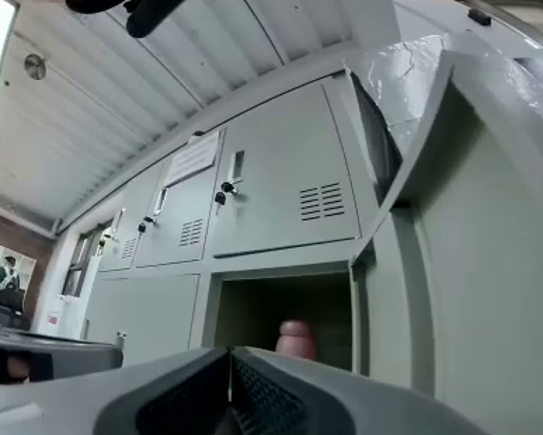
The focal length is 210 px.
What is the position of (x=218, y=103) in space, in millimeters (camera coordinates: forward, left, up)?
(1572, 394, 919)

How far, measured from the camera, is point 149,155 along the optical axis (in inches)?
70.54

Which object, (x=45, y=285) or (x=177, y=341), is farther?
(x=45, y=285)

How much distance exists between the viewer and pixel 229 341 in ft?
1.205

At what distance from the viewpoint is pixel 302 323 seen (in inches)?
13.77

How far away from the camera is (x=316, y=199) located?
13.86 inches

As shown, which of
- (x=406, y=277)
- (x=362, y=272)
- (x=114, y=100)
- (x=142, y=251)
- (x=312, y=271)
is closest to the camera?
(x=406, y=277)

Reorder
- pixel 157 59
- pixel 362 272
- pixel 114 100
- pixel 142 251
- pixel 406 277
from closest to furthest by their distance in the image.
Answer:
pixel 406 277 → pixel 362 272 → pixel 142 251 → pixel 157 59 → pixel 114 100

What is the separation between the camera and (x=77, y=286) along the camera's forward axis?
7.387 ft

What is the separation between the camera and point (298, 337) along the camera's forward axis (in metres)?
0.336

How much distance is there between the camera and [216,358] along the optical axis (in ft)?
0.281

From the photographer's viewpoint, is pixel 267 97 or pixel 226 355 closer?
pixel 226 355

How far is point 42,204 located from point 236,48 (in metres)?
4.195

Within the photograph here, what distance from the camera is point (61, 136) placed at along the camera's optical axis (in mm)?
1588

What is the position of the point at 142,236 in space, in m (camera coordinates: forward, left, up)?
(0.557, 0.382, -0.050)

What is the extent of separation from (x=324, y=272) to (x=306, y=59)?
152.5 centimetres

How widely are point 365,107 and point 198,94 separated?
5.027 ft

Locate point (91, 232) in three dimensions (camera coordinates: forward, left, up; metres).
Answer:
(2.875, 3.079, -0.182)

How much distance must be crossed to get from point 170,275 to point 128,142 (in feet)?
6.910

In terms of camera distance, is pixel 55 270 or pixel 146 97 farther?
pixel 55 270

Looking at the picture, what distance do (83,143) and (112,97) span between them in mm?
811

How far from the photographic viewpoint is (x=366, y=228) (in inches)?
11.66

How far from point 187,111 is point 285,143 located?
1610mm
